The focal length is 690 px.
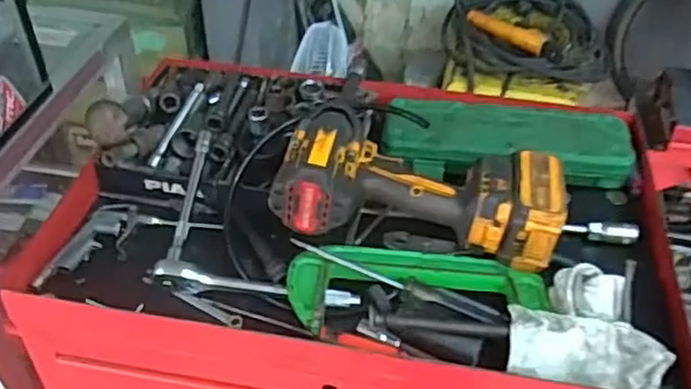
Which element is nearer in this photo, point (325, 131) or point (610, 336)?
point (610, 336)

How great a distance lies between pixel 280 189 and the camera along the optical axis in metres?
0.640

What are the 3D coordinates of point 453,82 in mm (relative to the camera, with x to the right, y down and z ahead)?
(263, -272, 1678)

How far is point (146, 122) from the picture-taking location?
830mm

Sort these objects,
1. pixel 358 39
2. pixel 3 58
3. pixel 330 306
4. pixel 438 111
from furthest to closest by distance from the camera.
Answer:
pixel 358 39 → pixel 438 111 → pixel 3 58 → pixel 330 306

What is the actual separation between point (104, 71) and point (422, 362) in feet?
1.809

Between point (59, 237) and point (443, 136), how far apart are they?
428 millimetres

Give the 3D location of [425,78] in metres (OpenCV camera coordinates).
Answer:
(0.237, -0.343, 2.048)

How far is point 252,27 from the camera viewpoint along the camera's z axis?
5.829ft

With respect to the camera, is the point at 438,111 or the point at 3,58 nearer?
the point at 3,58

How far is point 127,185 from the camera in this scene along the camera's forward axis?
2.464 feet

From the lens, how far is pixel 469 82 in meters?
1.619

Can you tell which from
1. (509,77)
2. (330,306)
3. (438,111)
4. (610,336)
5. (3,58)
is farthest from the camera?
(509,77)

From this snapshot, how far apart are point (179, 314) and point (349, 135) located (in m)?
0.245

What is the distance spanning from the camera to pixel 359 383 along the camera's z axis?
0.620m

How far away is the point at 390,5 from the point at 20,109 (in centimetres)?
152.7

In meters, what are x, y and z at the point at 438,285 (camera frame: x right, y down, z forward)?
(0.086, 0.084, 0.638)

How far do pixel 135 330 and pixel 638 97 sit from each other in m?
1.512

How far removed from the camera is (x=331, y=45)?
159.0 centimetres

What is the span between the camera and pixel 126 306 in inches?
26.43

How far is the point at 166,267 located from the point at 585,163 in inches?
18.19

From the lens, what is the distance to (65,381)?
693 mm
